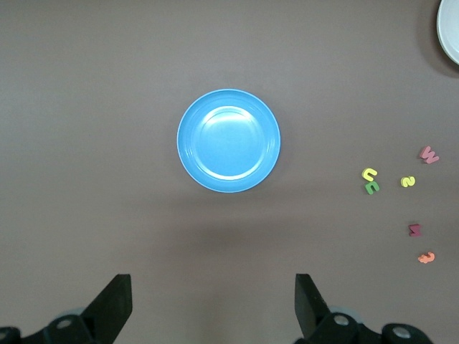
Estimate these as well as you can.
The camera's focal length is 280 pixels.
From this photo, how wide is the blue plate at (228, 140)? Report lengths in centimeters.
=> That'd be about 20 cm.
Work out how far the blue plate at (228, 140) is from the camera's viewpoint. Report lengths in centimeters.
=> 55 cm.
